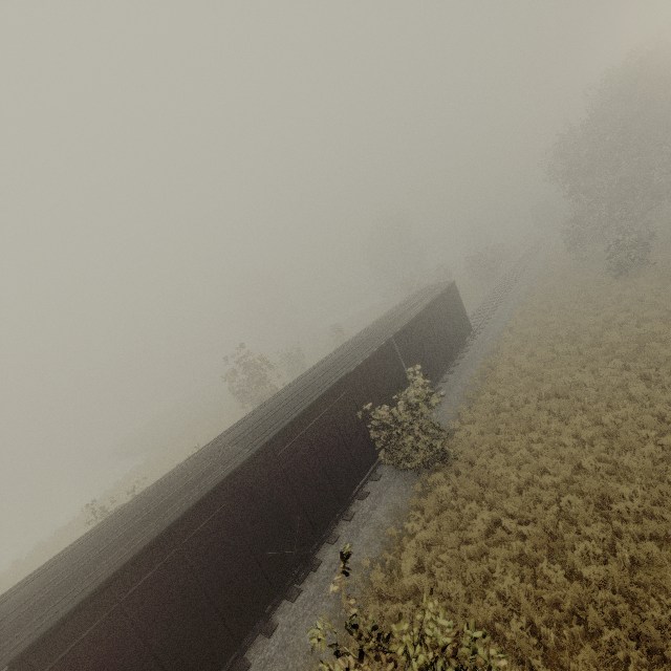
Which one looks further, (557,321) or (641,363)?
(557,321)

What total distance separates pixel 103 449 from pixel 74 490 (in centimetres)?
1510

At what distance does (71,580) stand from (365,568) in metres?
7.64

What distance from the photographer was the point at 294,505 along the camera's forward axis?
10.2 m

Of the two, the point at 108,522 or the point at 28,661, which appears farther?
the point at 108,522

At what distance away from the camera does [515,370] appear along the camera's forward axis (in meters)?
18.0

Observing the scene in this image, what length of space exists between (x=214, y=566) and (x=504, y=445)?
36.7 ft

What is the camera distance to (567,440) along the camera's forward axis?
11.8 m

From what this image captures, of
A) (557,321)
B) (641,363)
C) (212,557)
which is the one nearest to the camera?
(212,557)

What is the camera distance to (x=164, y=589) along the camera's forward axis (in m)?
7.41

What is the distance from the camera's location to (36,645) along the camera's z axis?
5.87 m

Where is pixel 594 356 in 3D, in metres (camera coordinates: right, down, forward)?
(12.85, 1.06, 16.61)

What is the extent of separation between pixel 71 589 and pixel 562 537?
1183 centimetres

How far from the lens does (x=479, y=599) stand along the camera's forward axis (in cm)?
834

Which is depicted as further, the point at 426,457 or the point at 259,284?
the point at 259,284

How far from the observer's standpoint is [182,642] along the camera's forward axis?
7.46 meters

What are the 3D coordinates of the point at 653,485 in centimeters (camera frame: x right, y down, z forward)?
(851, 402, 897)

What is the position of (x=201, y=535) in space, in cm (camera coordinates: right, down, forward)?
(-326, 487, 818)

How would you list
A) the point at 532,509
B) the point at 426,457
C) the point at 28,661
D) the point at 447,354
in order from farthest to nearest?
the point at 447,354
the point at 426,457
the point at 532,509
the point at 28,661

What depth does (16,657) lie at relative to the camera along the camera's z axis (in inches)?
224

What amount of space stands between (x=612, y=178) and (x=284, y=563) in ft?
111

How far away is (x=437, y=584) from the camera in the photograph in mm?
9539

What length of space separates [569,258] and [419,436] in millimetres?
33728
